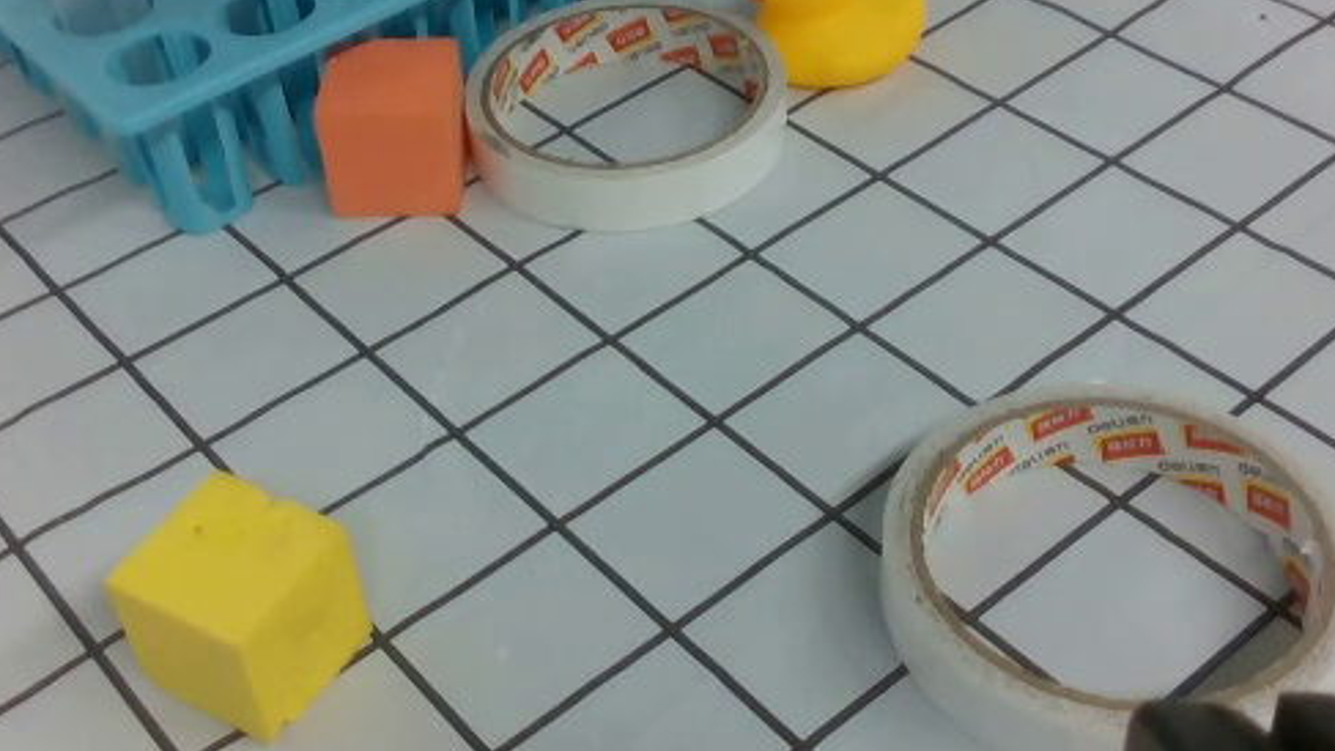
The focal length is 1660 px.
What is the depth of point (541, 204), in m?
0.45
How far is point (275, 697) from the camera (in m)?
0.33
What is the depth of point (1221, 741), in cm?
10.3
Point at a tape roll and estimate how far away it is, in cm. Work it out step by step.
Location: (631, 195)
Endpoints: (467, 113), (785, 113)
Size in the image = 785 − 467 = 318 px
Physical size ≈ 8.8 cm
Distance from the camera = focal length × physical size ÷ size in the image = 1660 × 8.8 ÷ 318 = 45.9 cm
